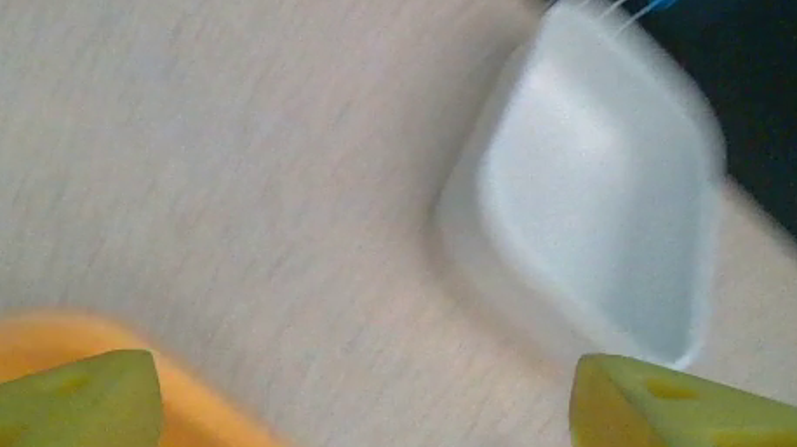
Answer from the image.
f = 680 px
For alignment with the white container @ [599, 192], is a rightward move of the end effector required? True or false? True.
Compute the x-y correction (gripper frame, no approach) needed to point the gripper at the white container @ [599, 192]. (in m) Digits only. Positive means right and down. 0.166, 0.180
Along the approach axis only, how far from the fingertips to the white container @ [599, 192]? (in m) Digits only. 0.347
